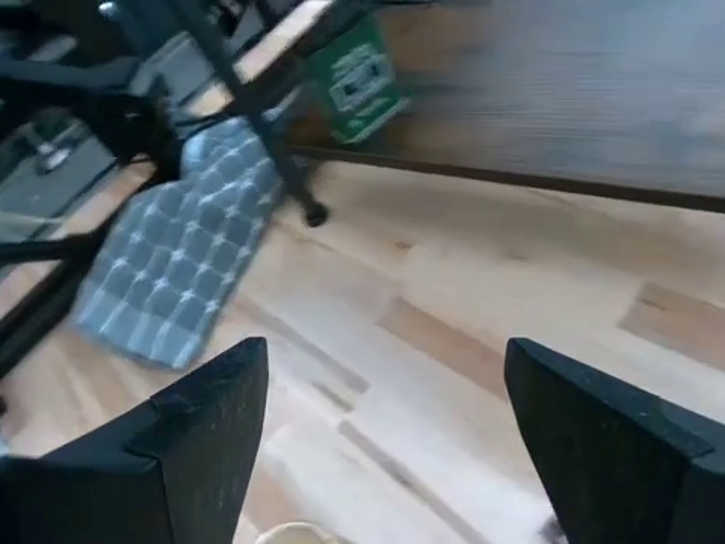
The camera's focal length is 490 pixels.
### Tell me if the spot at pixel (715, 336) is nearer to the camera than 20 in.
yes

### What depth would a depth sensor at the camera report for the spot at pixel (627, 234) in inches? Leave out the unit.
15.2

### Estimate, in the real 3D scene, the distance from the spot at pixel (715, 336) to the spot at pixel (627, 234). Answer in inches. Leave out the unit.
3.8

### What is the true 3D distance from the spot at pixel (336, 281) to the spot at pixel (656, 61) in inches? Leave out the unit.
11.7

### What is the depth value of the spot at pixel (213, 463) in inches? Leave out the unit.
2.8

